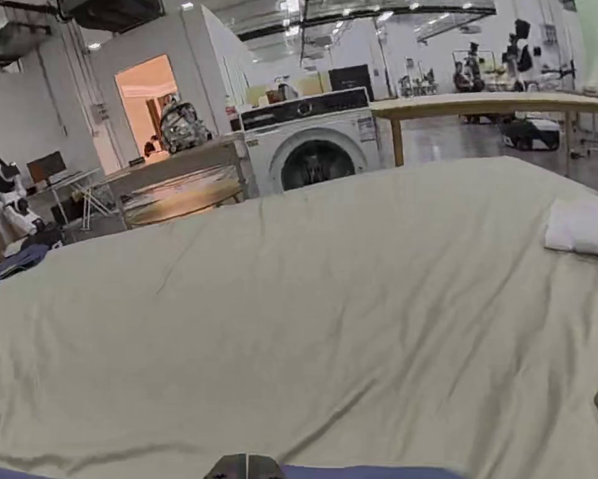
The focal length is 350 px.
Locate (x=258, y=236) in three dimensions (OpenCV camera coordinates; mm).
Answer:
(-90, -7, 778)

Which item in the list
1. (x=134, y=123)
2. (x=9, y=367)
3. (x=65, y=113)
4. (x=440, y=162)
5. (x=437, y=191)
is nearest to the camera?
(x=9, y=367)

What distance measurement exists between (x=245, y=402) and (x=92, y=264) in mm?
764

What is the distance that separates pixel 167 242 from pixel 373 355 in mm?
682

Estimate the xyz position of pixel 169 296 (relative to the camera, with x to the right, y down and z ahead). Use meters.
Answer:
(-0.231, 0.099, 0.593)

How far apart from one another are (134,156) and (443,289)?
23.101 feet

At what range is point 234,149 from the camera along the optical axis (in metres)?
1.72

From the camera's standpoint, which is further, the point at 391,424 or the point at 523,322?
the point at 523,322

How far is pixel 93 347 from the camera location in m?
0.48

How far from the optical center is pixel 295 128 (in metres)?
1.57

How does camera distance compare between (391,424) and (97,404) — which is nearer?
(391,424)

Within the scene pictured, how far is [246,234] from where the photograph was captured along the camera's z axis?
2.664ft

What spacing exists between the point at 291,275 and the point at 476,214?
15.74 inches

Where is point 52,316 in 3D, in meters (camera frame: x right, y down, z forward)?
(-0.525, 0.148, 0.613)

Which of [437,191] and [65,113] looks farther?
[65,113]

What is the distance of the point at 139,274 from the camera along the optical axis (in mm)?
727

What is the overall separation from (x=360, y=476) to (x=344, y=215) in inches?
23.84

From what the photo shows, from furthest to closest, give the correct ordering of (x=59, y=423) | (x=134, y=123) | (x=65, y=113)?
(x=134, y=123) > (x=65, y=113) > (x=59, y=423)

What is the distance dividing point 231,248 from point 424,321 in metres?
0.46

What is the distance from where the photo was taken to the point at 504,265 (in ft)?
1.59

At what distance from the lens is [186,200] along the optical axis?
6.745 feet

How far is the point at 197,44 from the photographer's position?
5.72m

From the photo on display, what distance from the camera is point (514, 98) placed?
1.51 m
